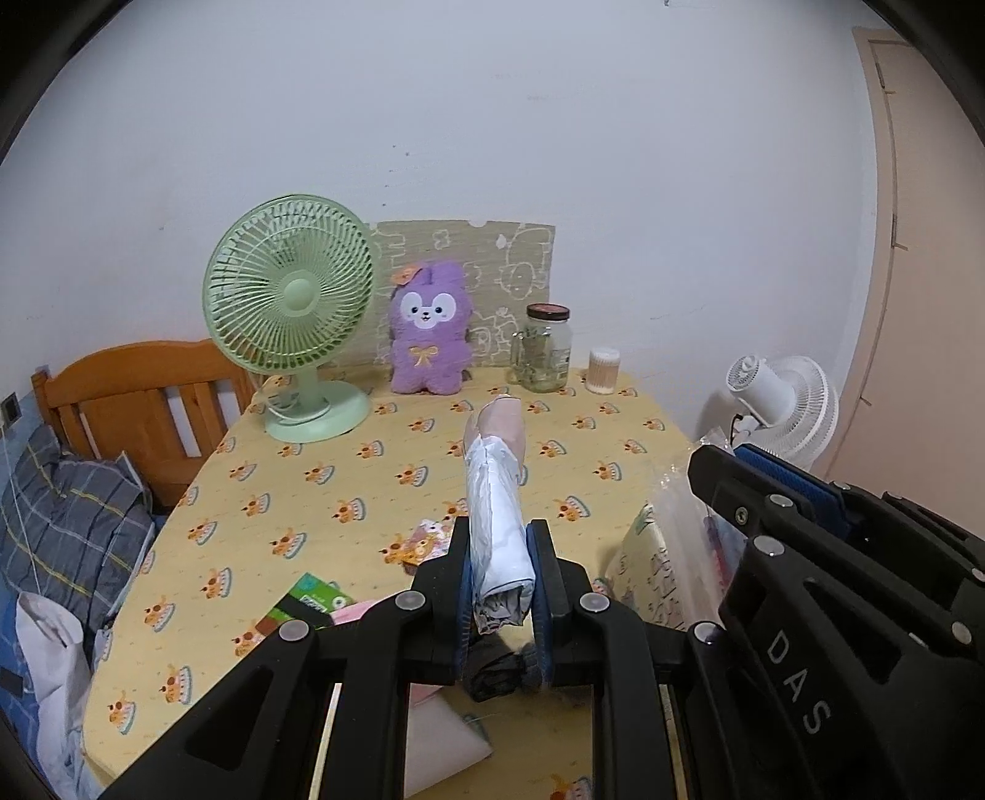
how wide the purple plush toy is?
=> 12.4 centimetres
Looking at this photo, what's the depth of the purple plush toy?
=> 57.8 centimetres
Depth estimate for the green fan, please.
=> 33.8 centimetres
